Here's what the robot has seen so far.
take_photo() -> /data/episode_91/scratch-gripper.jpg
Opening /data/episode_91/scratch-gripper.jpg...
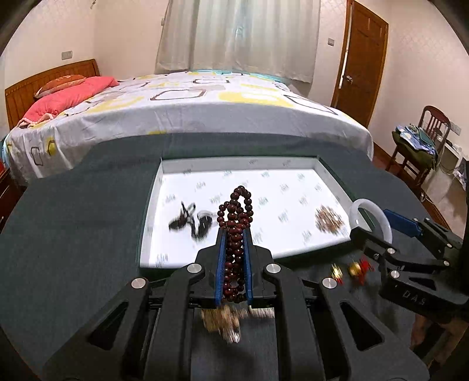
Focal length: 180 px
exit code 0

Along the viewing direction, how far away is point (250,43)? 1.339 m
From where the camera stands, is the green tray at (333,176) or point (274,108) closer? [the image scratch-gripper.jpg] The green tray at (333,176)
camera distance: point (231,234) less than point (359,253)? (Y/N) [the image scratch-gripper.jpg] Y
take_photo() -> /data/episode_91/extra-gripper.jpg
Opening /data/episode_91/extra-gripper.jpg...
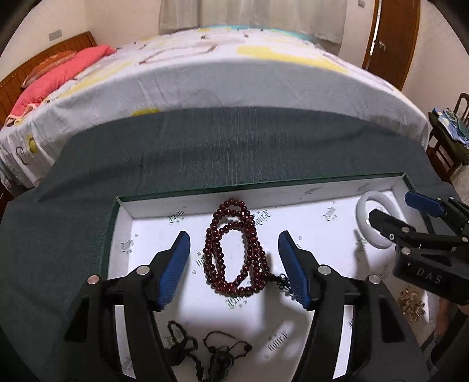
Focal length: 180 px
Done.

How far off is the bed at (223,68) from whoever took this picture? 0.279 m
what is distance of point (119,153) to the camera 0.231 m
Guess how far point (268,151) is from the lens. 0.233 m
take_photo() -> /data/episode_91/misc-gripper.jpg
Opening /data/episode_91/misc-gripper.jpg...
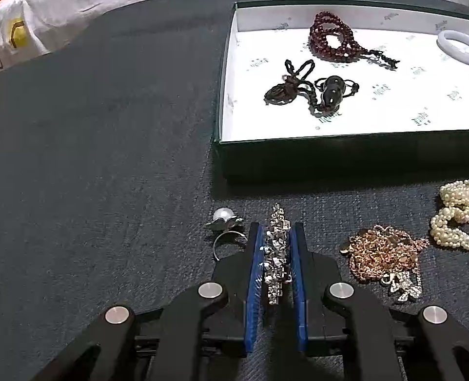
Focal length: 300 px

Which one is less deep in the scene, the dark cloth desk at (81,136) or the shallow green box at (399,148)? The shallow green box
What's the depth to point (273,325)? 0.128 m
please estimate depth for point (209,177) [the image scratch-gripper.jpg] 0.326 m
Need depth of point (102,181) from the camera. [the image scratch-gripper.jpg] 0.292 m
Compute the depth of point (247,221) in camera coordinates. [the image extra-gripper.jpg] 0.146 m
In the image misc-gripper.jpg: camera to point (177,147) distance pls 0.200 m
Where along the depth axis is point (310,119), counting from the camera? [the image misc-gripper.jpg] 0.198 m
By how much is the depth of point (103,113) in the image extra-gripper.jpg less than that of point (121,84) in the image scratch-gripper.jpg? 0.903 m
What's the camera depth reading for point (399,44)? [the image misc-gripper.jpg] 0.253 m
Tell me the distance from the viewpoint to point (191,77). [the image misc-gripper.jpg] 0.248 m
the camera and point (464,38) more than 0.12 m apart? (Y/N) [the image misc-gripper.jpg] Y
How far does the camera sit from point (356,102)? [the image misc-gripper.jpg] 0.204 m
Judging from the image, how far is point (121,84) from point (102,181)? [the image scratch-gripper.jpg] 1.545 m
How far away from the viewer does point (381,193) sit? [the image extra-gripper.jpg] 0.167 m
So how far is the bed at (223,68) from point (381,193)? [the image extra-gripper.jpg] 0.325 m
